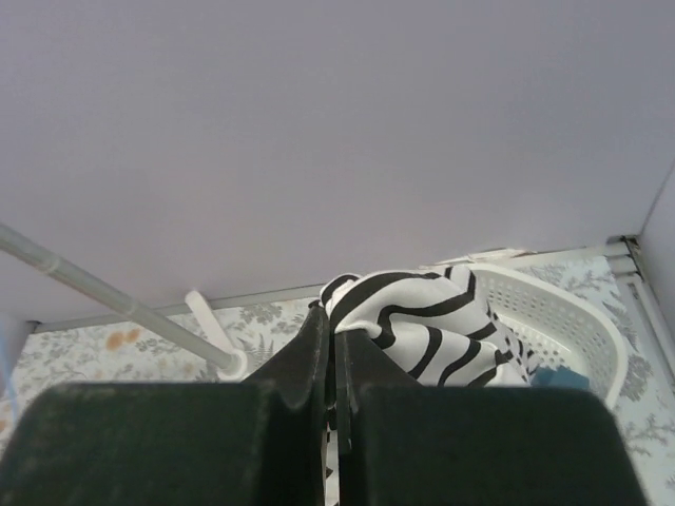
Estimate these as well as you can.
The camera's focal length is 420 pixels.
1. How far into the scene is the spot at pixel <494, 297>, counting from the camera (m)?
0.60
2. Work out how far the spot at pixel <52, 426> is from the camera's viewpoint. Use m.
0.03
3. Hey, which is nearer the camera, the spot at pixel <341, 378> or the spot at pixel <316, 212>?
spot at pixel <341, 378>
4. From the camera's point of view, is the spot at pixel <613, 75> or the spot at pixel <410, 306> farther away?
spot at pixel <613, 75>
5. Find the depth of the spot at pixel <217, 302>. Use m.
0.78
